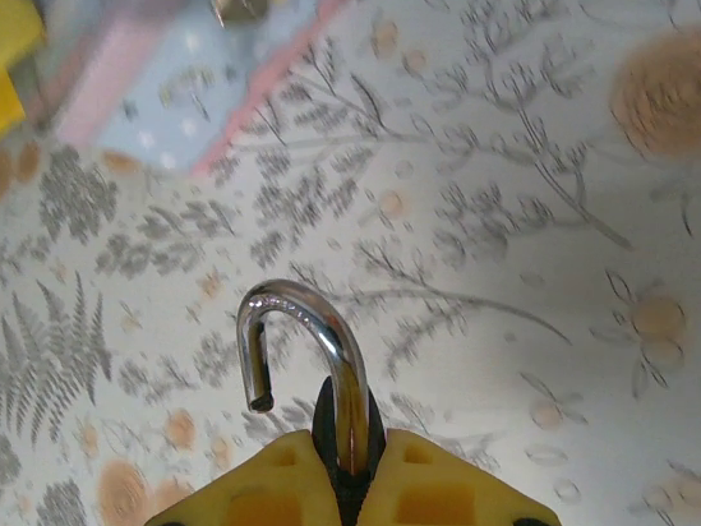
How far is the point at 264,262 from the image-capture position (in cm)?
21.6

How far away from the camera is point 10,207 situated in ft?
1.10

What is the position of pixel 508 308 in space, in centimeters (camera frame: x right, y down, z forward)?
(5.1, 1.5, 16.2)

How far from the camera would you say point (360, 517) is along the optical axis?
64 millimetres

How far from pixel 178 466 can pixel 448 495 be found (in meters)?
0.20

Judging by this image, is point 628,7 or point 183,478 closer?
point 628,7

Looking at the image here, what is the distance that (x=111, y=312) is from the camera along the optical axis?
0.879ft

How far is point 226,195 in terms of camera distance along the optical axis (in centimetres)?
23.3

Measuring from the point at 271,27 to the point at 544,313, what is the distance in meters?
0.15

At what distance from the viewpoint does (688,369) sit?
13.6 centimetres

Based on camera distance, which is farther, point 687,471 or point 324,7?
point 324,7

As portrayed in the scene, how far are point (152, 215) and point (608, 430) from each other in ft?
0.74

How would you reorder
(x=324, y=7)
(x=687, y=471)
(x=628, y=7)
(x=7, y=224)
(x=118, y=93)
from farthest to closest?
(x=7, y=224)
(x=324, y=7)
(x=118, y=93)
(x=628, y=7)
(x=687, y=471)

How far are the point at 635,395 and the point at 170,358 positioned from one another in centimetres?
19.6

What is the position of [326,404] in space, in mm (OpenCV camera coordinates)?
(-5, 26, 93)

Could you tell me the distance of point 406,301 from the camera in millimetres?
181

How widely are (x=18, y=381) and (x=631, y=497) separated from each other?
338 millimetres

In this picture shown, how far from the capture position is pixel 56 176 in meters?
0.31

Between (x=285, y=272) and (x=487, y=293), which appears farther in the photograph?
(x=285, y=272)

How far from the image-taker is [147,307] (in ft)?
0.83

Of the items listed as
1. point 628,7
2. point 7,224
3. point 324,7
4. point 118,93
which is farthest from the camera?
point 7,224

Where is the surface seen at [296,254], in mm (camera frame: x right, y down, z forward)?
(-22, -3, 208)

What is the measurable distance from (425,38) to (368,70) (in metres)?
0.03
